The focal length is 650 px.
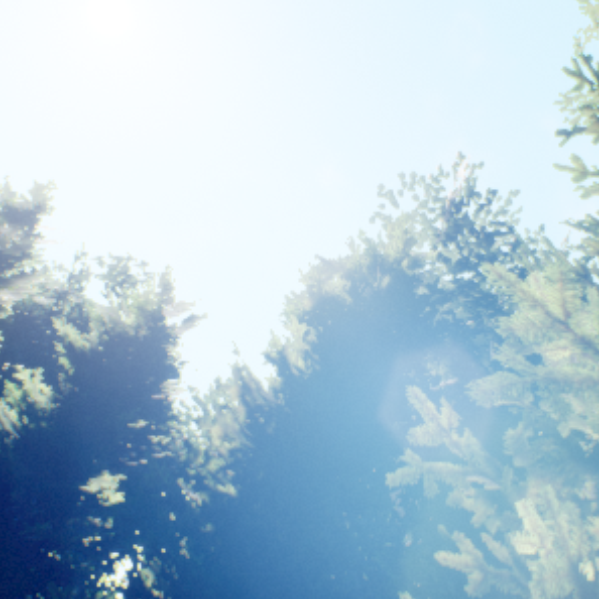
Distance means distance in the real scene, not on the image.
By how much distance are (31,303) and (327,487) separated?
90.5ft

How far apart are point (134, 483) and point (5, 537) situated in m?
26.1

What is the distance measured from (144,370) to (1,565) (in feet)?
16.5

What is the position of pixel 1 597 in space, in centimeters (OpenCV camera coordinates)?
(-549, 561, 1258)

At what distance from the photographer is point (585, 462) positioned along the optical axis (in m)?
5.60

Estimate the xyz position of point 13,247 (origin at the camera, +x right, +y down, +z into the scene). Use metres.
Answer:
(-7.89, -1.42, 19.16)

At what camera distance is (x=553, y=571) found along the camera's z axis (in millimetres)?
4432

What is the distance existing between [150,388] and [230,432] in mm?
3704

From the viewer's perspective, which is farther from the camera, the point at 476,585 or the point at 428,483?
the point at 428,483

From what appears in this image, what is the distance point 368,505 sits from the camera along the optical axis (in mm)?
13687

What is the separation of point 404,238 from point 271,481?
25.0 ft

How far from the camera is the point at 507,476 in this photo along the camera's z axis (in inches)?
241

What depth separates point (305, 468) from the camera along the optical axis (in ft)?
43.6

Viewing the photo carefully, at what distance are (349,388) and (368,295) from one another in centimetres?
350

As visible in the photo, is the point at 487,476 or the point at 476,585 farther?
the point at 487,476

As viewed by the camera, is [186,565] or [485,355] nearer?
[186,565]

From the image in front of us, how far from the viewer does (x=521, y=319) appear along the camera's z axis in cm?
458

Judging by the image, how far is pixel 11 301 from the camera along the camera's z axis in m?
19.0

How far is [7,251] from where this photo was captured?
19.3 metres

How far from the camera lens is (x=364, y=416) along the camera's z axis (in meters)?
13.9

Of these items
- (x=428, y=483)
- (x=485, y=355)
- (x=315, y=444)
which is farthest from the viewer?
(x=485, y=355)

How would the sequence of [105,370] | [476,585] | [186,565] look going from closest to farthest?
[476,585], [186,565], [105,370]

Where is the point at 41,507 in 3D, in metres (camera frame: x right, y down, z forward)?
(-5.50, 4.54, 14.57)
